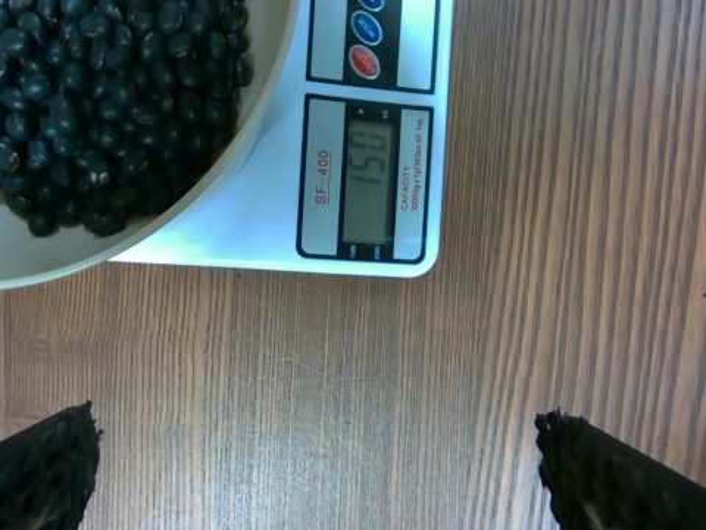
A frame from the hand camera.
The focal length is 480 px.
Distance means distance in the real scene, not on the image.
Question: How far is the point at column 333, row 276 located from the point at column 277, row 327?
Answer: about 3.5 cm

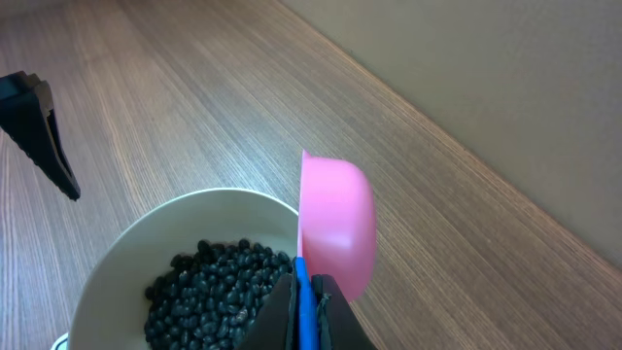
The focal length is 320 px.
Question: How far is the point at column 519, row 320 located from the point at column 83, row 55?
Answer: about 71.3 cm

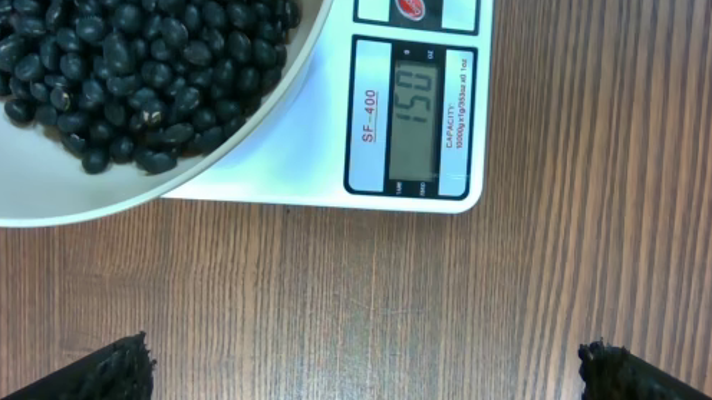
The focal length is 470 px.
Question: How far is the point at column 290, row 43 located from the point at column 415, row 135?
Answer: about 6.4 cm

